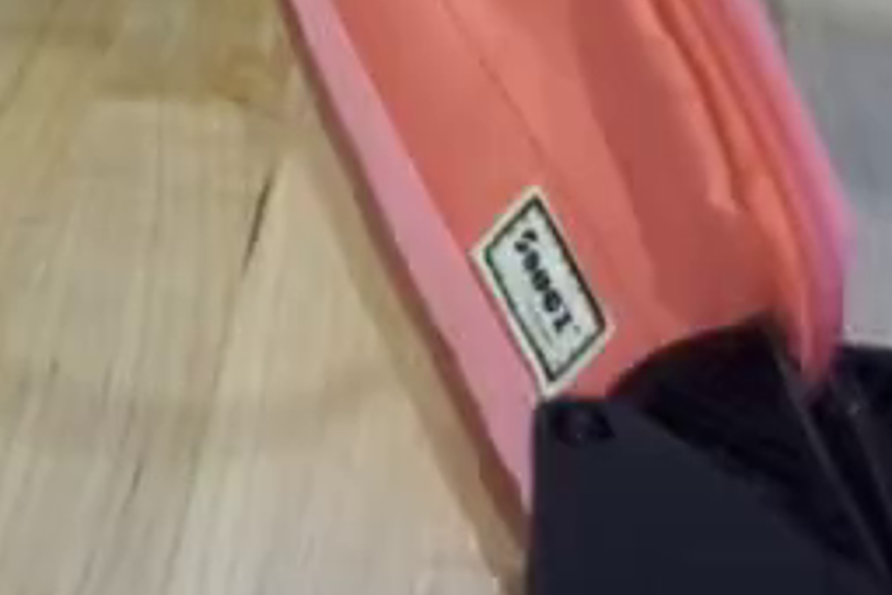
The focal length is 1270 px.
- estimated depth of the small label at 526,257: 8.6 inches
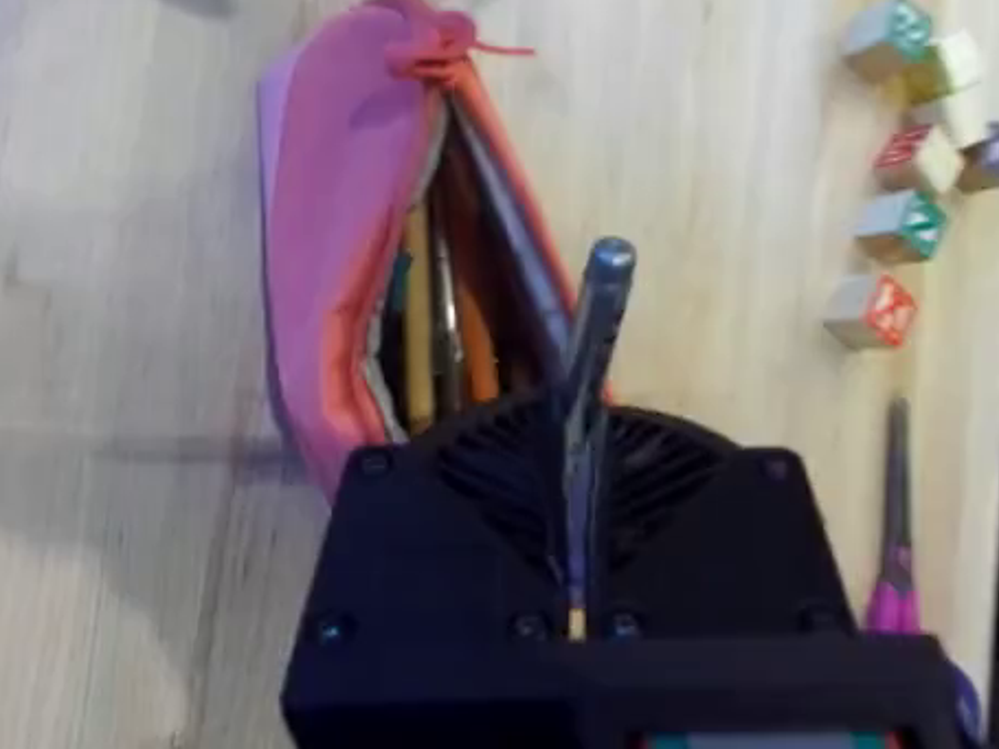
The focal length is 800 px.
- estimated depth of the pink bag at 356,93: 10.3 inches
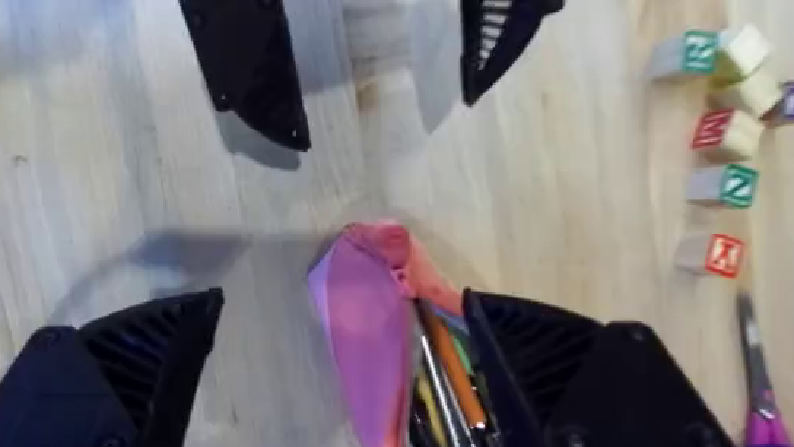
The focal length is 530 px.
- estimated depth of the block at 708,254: 15.9 inches
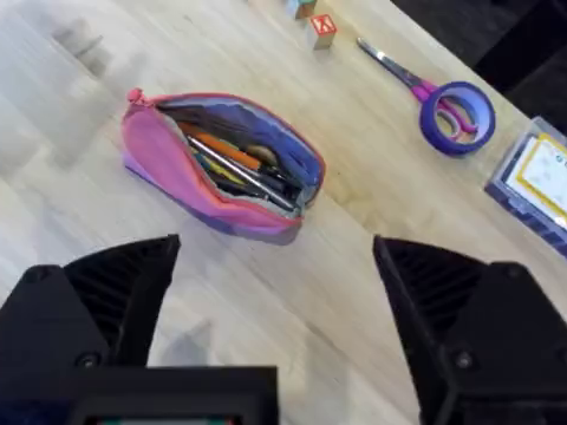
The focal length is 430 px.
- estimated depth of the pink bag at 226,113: 17.5 inches
